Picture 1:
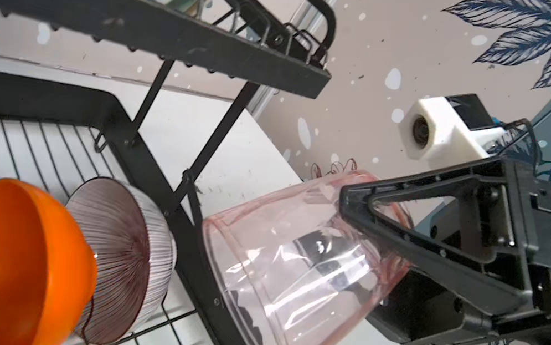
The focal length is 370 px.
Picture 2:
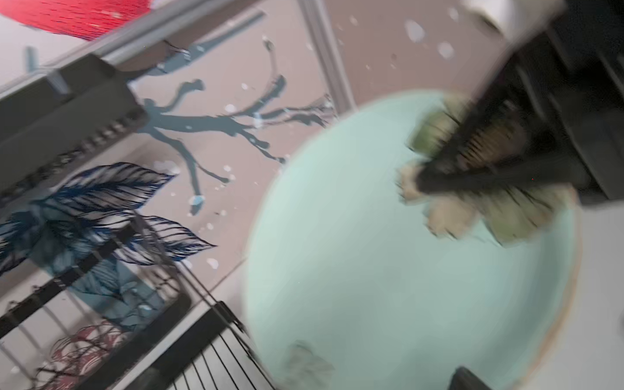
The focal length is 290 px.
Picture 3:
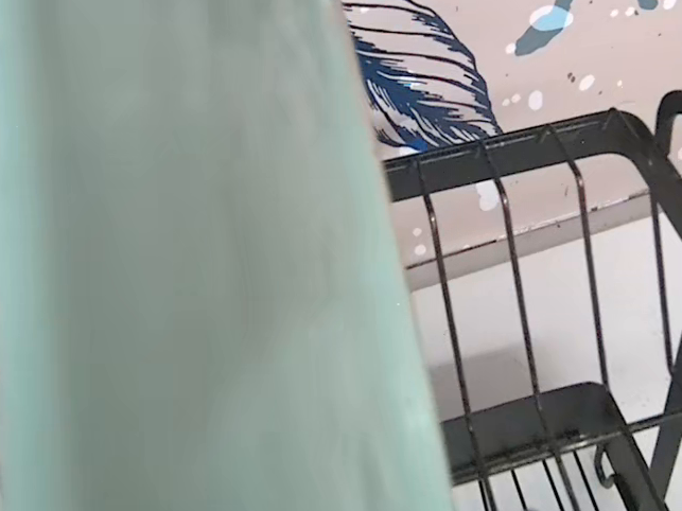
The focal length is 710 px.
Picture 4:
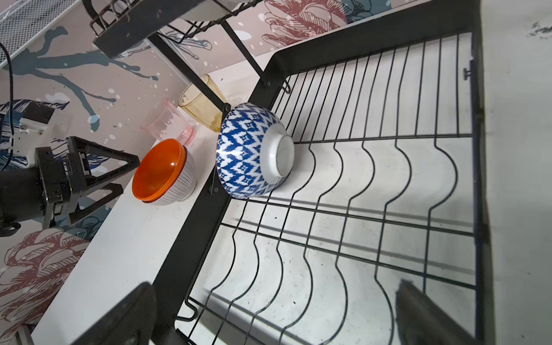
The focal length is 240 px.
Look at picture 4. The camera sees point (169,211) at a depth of 0.47 m.
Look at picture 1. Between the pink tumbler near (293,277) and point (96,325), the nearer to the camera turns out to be the pink tumbler near (293,277).
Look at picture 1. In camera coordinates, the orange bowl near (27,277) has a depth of 0.23 m.
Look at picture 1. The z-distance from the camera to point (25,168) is 0.33 m.
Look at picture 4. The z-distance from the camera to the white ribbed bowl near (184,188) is 0.42 m.
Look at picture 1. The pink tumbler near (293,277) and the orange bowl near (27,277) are 0.18 m apart.
